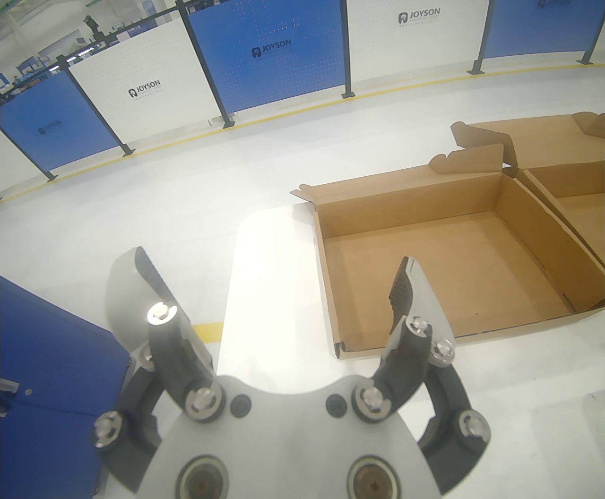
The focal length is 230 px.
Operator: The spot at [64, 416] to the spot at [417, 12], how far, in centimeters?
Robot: 387.1 centimeters.
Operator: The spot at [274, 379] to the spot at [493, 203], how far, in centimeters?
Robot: 45.1 centimeters.
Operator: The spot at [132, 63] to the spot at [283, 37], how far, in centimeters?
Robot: 167.1 centimeters.
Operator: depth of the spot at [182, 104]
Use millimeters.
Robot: 2679 millimeters.
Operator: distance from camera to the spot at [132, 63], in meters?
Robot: 2.298 meters.
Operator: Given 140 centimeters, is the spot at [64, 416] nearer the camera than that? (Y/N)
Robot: Y.
